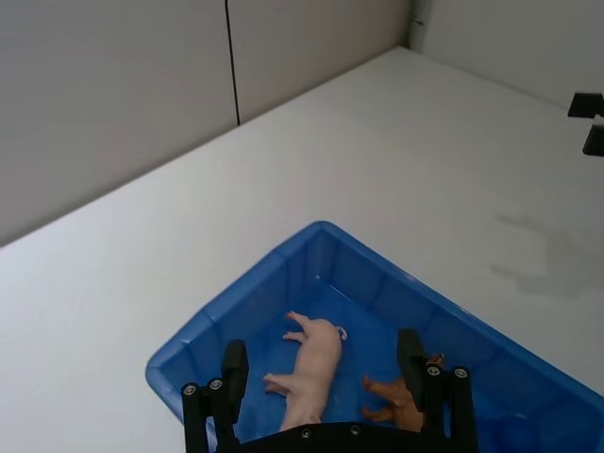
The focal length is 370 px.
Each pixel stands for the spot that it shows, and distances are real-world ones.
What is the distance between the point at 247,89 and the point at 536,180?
41.2 centimetres

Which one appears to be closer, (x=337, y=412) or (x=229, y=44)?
(x=337, y=412)

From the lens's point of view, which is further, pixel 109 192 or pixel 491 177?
pixel 491 177

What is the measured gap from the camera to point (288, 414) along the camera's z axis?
0.853ft

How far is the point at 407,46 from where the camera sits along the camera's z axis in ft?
2.53

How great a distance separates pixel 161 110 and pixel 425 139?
0.36 m

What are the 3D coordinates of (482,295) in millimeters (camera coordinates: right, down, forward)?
(173, 72, 358)

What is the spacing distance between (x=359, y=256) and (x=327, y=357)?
82 mm

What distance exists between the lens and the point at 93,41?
350mm

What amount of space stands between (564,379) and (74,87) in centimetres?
46.9

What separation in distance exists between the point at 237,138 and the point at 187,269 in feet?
0.73

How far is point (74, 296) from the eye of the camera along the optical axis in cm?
33.8

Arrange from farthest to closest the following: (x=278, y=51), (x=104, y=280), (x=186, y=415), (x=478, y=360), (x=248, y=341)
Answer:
(x=278, y=51) > (x=104, y=280) > (x=248, y=341) > (x=478, y=360) > (x=186, y=415)

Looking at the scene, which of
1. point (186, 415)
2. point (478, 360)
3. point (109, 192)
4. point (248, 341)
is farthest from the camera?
point (109, 192)

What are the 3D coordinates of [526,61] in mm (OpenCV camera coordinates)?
(384, -275, 635)

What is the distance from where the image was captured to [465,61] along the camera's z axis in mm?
705

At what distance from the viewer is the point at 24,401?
276mm

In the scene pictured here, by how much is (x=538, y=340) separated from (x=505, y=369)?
94 millimetres

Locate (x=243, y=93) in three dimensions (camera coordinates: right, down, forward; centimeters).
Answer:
(-8.5, -18.2, 53.1)

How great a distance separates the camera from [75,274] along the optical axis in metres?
0.35

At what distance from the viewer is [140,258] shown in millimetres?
371

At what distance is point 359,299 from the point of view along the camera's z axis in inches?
13.20

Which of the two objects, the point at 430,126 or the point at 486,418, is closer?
the point at 486,418
